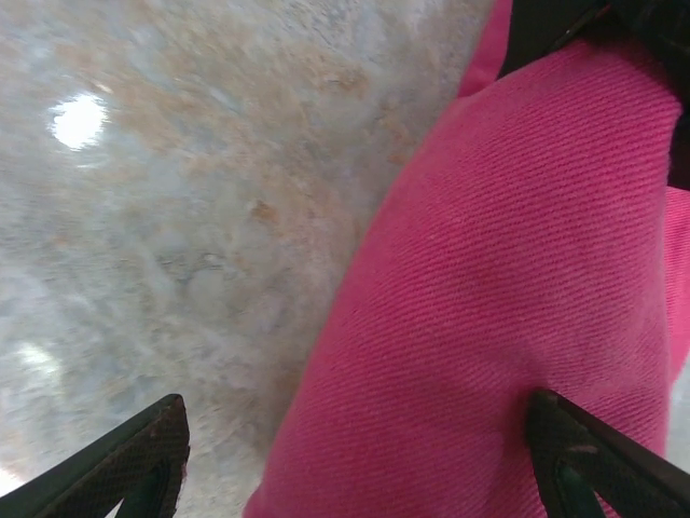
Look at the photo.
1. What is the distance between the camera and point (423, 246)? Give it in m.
0.092 m
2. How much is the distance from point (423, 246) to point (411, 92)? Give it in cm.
10.5 cm
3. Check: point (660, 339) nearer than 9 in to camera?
Yes
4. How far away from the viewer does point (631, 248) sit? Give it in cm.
8.1 cm
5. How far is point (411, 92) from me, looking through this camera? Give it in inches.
6.8 in
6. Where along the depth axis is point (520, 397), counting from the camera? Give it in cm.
9.1 cm
